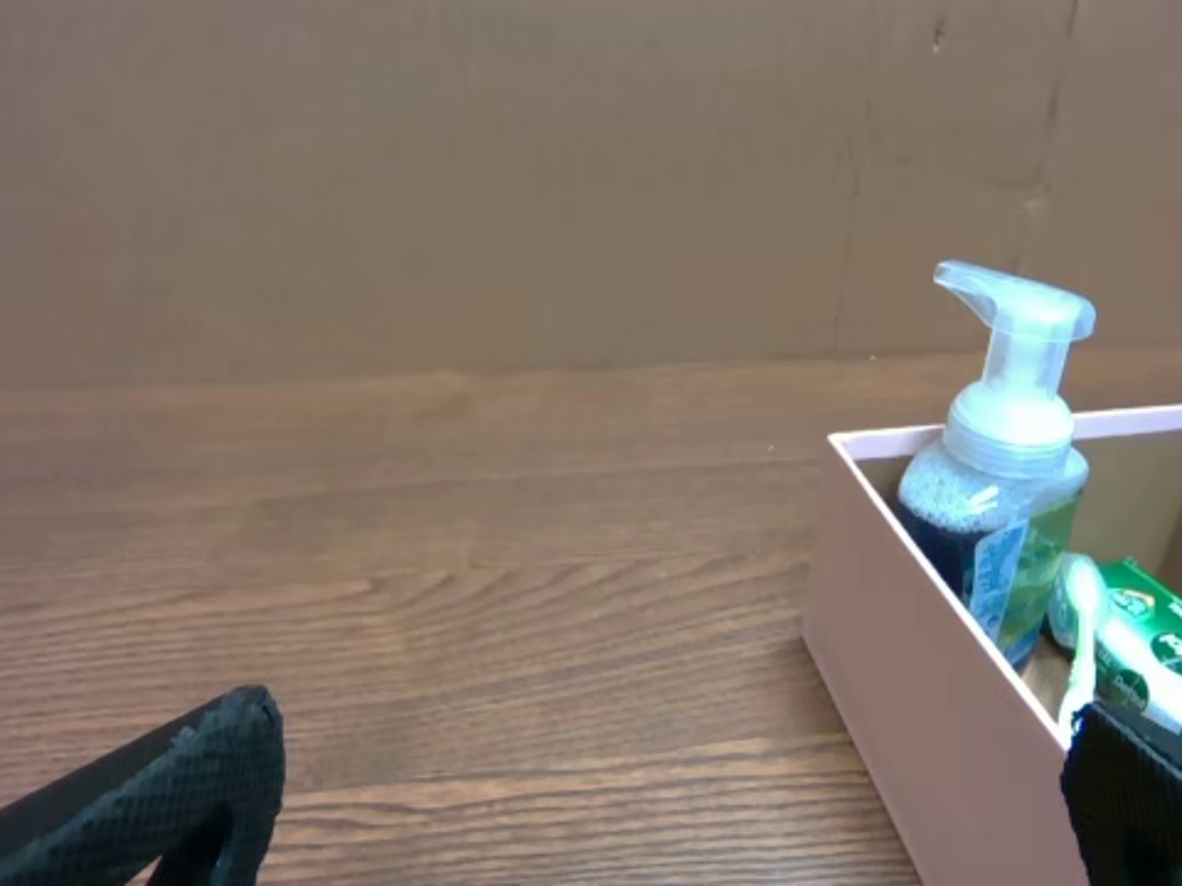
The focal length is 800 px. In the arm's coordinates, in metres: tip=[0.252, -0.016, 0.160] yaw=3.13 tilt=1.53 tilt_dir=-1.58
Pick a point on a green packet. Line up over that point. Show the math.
Green packet: pixel (1178, 673)
Where the gripper would land: below the image
Gap right in the image: about 0.197 m
Gap up in the image: about 0.161 m
Image right, in the arm's axes = (cos(yaw), sin(yaw)) = (cos(3.13), sin(3.13)) = (-1.000, 0.012)
Image up, in the arm's axes = (-sin(yaw), cos(yaw)) = (-0.012, -1.000)
Move = gap right * image right + gap up * image up = 0.197 * (-1.000, 0.012) + 0.161 * (-0.012, -1.000) = (-0.199, -0.159) m
Goal = tip + move = (0.252, -0.016) + (-0.199, -0.159) = (0.053, -0.175) m
Length of the move = sqrt((-0.199)^2 + (-0.159)^2) = 0.255 m
Lined up before the move (within 0.02 m)? 0.255 >= 0.02, so no
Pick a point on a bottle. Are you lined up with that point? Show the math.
Bottle: pixel (991, 481)
Where the gripper would land: below the image
Gap right in the image: about 0.109 m
Gap up in the image: about 0.171 m
Image right, in the arm's axes = (cos(yaw), sin(yaw)) = (cos(3.13), sin(3.13)) = (-1.000, 0.012)
Image up, in the arm's axes = (-sin(yaw), cos(yaw)) = (-0.012, -1.000)
Move = gap right * image right + gap up * image up = 0.109 * (-1.000, 0.012) + 0.171 * (-0.012, -1.000) = (-0.111, -0.170) m
Goal = tip + move = (0.252, -0.016) + (-0.111, -0.170) = (0.141, -0.186) m
Length of the move = sqrt((-0.111)^2 + (-0.170)^2) = 0.203 m
Lined up (within 0.02 m)? 0.203 >= 0.02, so no
